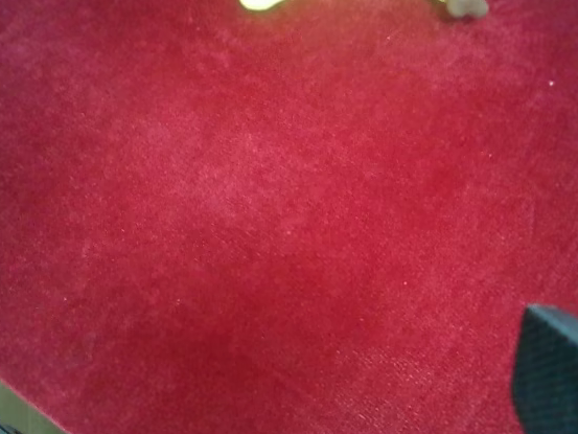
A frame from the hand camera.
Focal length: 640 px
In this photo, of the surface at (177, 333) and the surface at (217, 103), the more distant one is the surface at (217, 103).
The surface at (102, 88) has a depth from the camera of 471 mm.
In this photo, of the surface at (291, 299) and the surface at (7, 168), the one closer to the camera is the surface at (291, 299).
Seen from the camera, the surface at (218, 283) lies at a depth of 387 mm.
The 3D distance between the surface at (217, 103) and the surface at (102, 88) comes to 88 mm.
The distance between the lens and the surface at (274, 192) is 414 mm.
